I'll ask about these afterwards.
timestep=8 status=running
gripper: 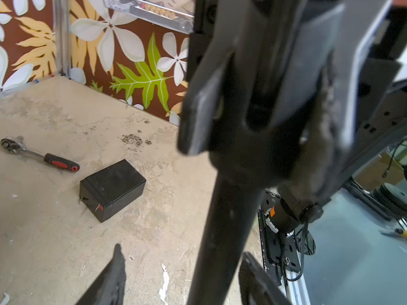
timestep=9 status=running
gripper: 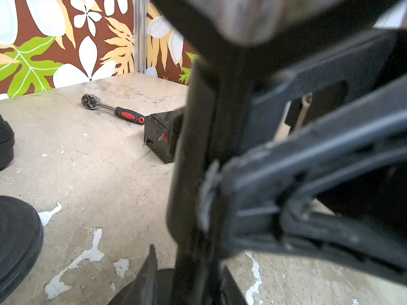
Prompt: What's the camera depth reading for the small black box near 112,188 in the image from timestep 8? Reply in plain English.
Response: The distance between the camera and the small black box near 112,188 in the image from timestep 8 comes out to 35.0 cm.

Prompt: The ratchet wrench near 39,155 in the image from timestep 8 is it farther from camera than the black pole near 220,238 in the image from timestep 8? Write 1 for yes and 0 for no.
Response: 1

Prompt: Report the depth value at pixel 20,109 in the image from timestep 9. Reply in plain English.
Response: The distance between the camera and pixel 20,109 in the image from timestep 9 comes out to 35.3 cm.

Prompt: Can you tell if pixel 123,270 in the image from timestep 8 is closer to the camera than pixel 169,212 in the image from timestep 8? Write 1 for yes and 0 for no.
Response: 1

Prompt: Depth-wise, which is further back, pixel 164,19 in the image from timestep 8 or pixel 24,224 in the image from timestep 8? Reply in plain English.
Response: Depth comparison of pixel 164,19 in the image from timestep 8 and pixel 24,224 in the image from timestep 8: the farther is pixel 164,19 in the image from timestep 8.

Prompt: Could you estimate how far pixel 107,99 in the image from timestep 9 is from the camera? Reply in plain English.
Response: The camera sees pixel 107,99 in the image from timestep 9 at a depth of 46.6 cm.

